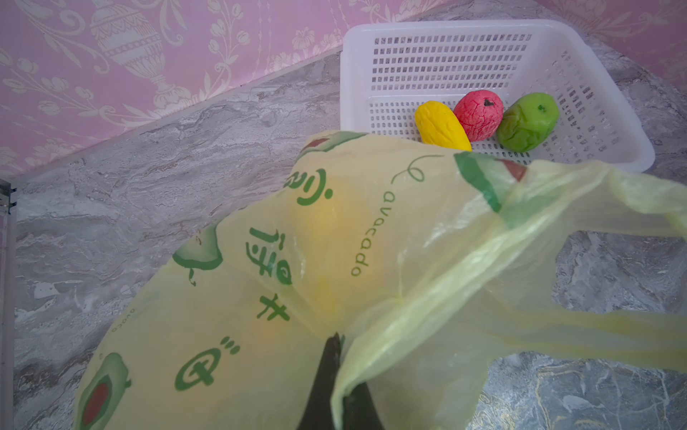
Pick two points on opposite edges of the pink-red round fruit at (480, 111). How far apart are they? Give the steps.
True size ≈ 7.0 cm
Edges: (469, 92), (493, 134)
Size in pixels = √((493 − 469)² + (134 − 92)²) = 48 px
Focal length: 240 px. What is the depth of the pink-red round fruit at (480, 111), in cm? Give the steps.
Distance from the camera = focal length × true size ÷ size in pixels = 240 × 7.0 ÷ 48 = 35.0 cm
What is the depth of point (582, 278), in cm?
31.9
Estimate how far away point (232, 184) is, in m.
0.388
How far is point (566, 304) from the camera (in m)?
0.306
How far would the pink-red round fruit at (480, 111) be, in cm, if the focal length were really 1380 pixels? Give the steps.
Distance from the camera = focal length × true size ÷ size in pixels = 1380 × 7.0 ÷ 48 = 201.2 cm
